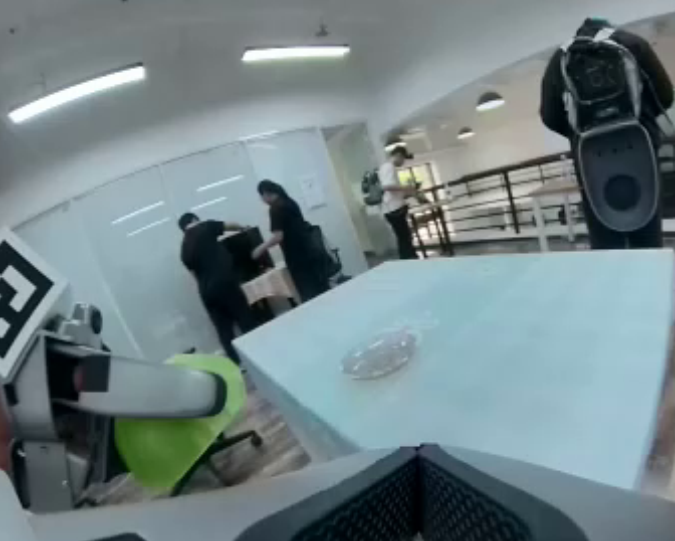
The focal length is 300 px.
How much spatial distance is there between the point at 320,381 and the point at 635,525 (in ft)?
2.05

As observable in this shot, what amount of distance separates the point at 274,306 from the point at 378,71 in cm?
345.3

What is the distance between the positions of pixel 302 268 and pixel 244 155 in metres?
1.61

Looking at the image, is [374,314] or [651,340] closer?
[651,340]

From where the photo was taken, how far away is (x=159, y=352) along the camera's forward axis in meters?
3.23

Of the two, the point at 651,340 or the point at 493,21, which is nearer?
the point at 651,340

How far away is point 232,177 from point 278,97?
116.8cm

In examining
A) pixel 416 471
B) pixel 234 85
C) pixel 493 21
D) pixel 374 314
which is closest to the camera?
pixel 416 471

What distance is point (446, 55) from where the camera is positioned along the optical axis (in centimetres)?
305.3

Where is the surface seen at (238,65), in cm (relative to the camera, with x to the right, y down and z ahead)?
(-130.1, -243.2, 342.8)

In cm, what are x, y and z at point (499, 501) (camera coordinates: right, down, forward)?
(3.8, 6.0, 5.7)

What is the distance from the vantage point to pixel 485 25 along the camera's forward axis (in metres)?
2.52

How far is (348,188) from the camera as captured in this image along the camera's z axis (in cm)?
428.7

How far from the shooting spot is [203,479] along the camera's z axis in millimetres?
1613

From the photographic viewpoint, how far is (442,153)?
4938 mm

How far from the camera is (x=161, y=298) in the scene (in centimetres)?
326.1

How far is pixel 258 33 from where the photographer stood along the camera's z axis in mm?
3071

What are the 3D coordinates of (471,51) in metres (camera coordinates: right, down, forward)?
(1.323, -2.498, 2.794)

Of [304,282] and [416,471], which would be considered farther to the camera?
[304,282]

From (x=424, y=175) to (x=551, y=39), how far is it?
9.421 ft

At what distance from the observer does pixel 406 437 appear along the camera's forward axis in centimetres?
35.7

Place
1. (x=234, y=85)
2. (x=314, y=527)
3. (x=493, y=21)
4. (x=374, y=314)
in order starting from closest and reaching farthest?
(x=314, y=527), (x=374, y=314), (x=493, y=21), (x=234, y=85)

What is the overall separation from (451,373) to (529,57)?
344.8 cm
